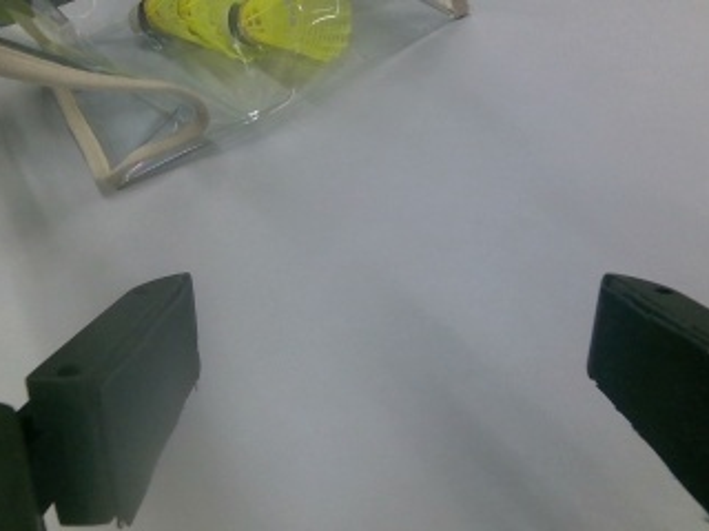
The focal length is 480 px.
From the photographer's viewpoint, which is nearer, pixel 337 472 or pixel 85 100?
pixel 337 472

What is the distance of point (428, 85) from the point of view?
0.886ft

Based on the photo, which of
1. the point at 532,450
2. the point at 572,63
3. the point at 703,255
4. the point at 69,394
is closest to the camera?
the point at 69,394

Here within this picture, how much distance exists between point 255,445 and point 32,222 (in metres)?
0.19

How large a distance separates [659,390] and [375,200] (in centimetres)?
16.0

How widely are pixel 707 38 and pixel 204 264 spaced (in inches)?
11.05

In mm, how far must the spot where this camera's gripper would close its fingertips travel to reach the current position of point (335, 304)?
86

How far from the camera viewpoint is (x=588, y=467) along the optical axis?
0.480ft

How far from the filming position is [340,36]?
29.9 cm

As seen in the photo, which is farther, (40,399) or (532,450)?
(532,450)

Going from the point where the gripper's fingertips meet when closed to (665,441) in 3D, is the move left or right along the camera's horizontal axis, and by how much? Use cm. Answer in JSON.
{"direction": "right", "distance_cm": 4.4}

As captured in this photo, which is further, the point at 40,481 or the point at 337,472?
the point at 337,472

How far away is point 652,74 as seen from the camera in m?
0.24

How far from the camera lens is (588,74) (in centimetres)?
25.2

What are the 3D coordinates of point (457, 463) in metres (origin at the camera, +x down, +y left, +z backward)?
(0.063, -0.033, -0.153)

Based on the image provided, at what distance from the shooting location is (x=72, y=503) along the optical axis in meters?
0.07

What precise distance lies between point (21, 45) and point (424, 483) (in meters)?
0.21

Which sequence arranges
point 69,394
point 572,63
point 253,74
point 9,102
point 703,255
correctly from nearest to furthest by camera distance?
point 69,394
point 703,255
point 572,63
point 253,74
point 9,102

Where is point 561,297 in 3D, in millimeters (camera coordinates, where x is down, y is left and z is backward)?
(12, -77, -181)

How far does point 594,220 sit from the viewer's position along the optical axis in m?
0.20

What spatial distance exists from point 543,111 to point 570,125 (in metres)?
0.02

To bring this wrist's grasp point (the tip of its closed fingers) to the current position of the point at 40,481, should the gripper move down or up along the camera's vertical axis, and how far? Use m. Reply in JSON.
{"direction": "down", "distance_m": 0.023}

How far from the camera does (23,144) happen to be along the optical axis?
308 mm

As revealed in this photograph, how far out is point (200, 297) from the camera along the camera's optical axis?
0.693 ft

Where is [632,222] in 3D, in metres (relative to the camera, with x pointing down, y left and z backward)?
(-0.017, -0.112, -0.194)

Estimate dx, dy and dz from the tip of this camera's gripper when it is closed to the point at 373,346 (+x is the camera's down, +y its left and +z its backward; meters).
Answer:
(0.024, 0.000, -0.070)

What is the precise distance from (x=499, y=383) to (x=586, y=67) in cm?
18.6
